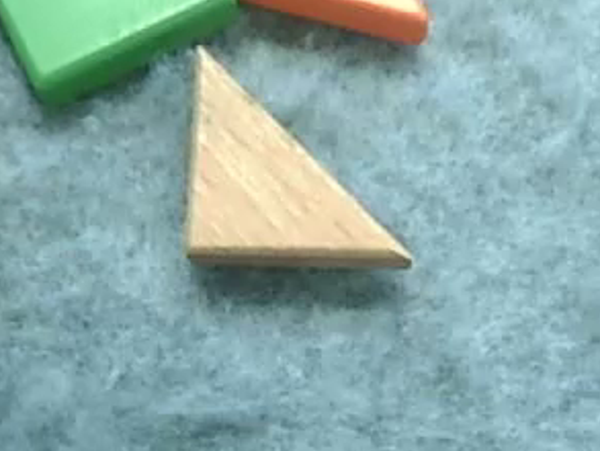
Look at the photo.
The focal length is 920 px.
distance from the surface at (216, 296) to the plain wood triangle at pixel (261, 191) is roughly 2 cm
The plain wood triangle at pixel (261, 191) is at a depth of 15 cm.
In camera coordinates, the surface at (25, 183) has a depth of 15 cm.
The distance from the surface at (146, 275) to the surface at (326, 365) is 3 cm.
